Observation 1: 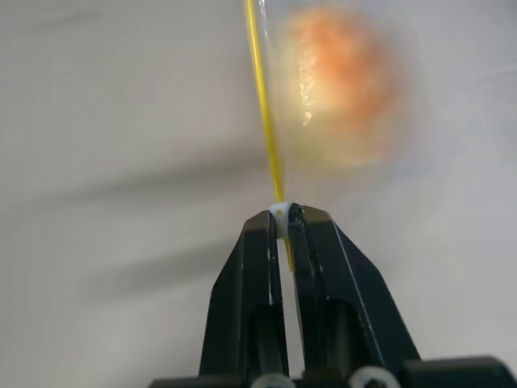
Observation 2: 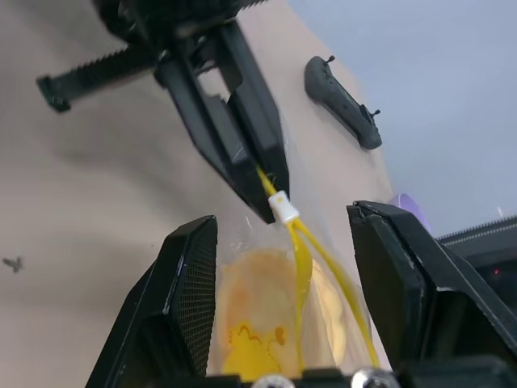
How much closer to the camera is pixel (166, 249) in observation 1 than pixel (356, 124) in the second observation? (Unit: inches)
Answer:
15 inches
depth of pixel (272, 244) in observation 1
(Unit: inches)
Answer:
3 inches
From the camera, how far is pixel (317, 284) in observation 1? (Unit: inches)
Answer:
3 inches
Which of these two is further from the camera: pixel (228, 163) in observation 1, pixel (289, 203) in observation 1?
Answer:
pixel (228, 163) in observation 1
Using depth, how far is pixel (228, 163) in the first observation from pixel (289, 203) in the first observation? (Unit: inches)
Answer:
3 inches
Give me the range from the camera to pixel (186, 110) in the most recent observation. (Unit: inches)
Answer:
5 inches
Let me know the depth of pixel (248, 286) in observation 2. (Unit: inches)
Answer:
7 inches
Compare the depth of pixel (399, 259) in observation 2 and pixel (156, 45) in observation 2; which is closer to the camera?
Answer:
pixel (399, 259) in observation 2
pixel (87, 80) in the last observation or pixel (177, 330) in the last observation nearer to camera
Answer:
pixel (177, 330) in the last observation
